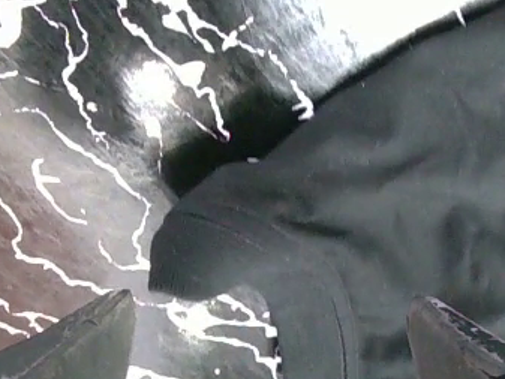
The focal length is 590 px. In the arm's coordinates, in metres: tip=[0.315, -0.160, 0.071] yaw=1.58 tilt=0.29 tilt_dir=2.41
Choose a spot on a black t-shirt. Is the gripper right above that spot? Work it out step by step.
Black t-shirt: at (475, 176)
Going straight down, the gripper lands at: (253, 234)
Error right in the image: about 0.075 m
Error up in the image: about 0.005 m
Image right, in the arm's axes = (cos(yaw), sin(yaw)) = (cos(1.58), sin(1.58)) = (-0.009, 1.000)
Image up, in the arm's axes = (-sin(yaw), cos(yaw)) = (-1.000, -0.009)
Move = error right * image right + error up * image up = 0.075 * (-0.009, 1.000) + 0.005 * (-1.000, -0.009) = (-0.006, 0.075) m
New position = tip + move = (0.315, -0.160) + (-0.006, 0.075) = (0.309, -0.085) m
Length of the move = sqrt((-0.006)^2 + 0.075^2) = 0.075 m
Lined up (within 0.02 m)? 0.075 >= 0.02, so no
